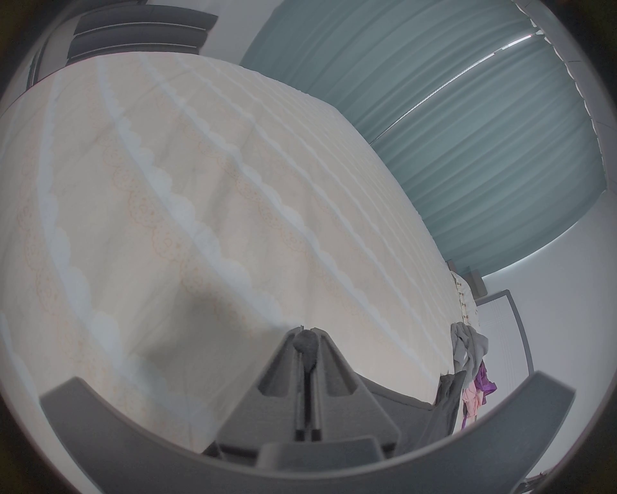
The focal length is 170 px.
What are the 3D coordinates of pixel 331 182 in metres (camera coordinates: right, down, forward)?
(0.037, -0.101, 0.249)

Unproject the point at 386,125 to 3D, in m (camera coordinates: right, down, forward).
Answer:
(0.606, -0.928, 1.023)

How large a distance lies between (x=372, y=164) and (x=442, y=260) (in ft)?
2.593

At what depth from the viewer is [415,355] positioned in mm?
206

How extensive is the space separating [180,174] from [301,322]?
0.144 m

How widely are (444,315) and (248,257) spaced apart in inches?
24.60

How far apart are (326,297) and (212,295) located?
3.68 inches

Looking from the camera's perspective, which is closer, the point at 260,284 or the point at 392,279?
the point at 260,284

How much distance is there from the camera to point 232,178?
131 millimetres

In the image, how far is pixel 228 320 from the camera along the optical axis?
88 mm

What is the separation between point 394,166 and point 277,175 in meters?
1.357

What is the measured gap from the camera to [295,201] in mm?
173

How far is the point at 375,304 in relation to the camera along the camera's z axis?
0.189 metres

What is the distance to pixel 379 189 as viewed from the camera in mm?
441

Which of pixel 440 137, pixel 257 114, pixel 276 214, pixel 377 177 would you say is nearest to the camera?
pixel 276 214

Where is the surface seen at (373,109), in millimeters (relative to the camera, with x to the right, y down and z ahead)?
(506, -1058, 993)

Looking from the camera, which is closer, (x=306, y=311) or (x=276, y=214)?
(x=306, y=311)

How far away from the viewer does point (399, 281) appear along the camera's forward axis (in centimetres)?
26.7

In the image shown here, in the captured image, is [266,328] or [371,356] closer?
[266,328]

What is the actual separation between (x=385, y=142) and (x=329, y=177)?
1241 millimetres

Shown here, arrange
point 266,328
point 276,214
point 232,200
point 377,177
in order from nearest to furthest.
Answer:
point 266,328, point 232,200, point 276,214, point 377,177

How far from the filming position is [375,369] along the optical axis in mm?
143

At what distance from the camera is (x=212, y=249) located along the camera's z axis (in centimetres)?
9.9
